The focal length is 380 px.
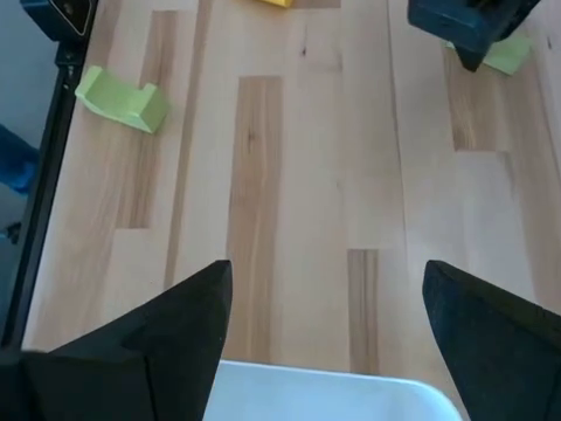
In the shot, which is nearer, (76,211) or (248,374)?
(248,374)

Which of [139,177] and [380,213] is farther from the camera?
[139,177]

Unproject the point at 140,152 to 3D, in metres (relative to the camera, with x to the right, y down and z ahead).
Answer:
(-0.115, -0.048, 0.317)

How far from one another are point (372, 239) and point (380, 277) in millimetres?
29

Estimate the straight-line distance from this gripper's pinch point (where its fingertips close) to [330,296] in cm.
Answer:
16.6

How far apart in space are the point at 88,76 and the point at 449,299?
12.75 inches

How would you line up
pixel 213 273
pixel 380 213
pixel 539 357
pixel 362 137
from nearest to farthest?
pixel 539 357 → pixel 213 273 → pixel 380 213 → pixel 362 137

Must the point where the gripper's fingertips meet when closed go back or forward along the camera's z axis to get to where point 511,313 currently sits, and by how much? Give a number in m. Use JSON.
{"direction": "back", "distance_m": 0.039}

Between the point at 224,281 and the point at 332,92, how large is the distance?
10.25 inches

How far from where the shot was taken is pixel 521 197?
27.9 centimetres

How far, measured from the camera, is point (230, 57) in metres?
0.340

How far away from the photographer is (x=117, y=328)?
0.223 feet

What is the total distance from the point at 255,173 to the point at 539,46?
0.273 meters

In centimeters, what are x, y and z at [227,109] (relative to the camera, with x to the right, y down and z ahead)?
(-4.5, -8.6, 32.4)

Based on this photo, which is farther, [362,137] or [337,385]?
[362,137]

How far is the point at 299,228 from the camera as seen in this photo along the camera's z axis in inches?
11.24

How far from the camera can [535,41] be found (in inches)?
12.71

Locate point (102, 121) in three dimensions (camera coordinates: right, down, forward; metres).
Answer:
(-0.153, -0.077, 0.330)

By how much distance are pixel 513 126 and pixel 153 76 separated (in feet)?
1.013

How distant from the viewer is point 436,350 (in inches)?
9.87

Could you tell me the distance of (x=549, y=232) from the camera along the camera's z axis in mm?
269

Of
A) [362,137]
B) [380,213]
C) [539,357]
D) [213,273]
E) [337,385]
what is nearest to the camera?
[539,357]

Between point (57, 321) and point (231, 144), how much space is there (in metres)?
0.185

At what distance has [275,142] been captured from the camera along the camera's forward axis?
0.311 m

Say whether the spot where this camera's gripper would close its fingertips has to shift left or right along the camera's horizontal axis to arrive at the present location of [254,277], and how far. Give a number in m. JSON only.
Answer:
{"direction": "left", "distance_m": 0.034}

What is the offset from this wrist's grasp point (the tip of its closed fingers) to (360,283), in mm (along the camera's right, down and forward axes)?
(43, 33, 161)

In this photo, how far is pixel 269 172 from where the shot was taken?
0.302m
